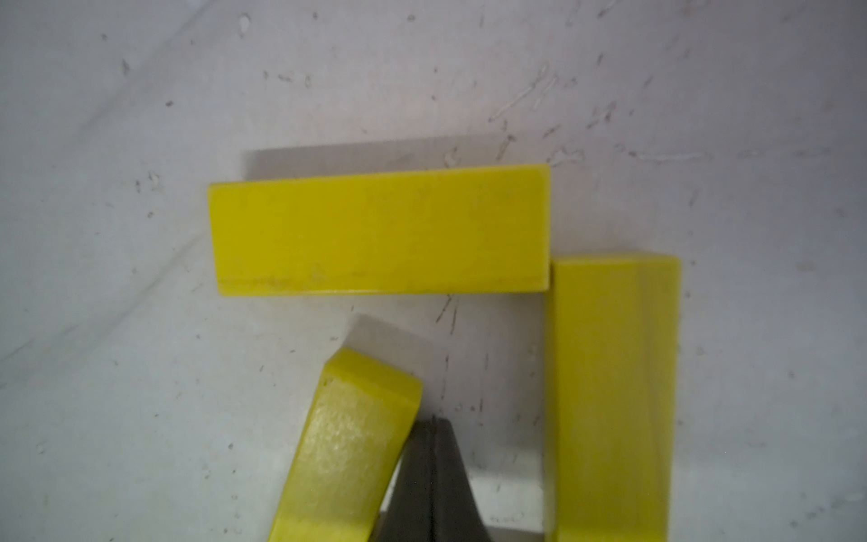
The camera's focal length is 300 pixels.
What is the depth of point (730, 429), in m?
0.089
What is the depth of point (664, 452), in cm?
7.8
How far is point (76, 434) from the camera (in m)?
0.114
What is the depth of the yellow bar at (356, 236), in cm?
7.9
